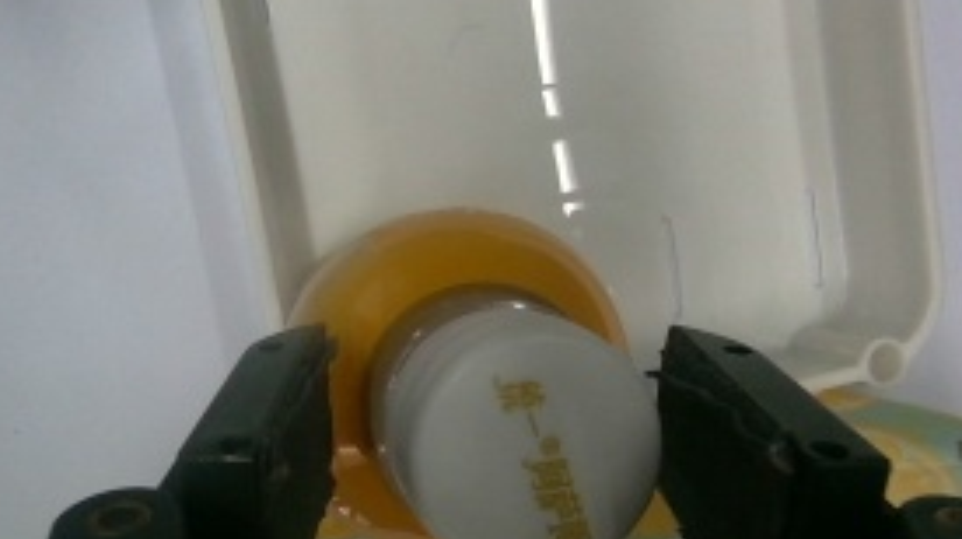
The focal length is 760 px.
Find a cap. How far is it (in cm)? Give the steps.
Pixel: (515, 460)
Edge pixels: (425, 527), (608, 344)
Size in the image = sqrt((608 - 425)^2 + (527 - 344)^2) = 259 px
Real size: about 3.0 cm
Depth = focal length * real size / size in the image = 760 * 3.0 / 259 = 8.8 cm
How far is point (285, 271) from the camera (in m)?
0.235
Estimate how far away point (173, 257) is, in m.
0.236
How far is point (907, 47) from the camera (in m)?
0.228
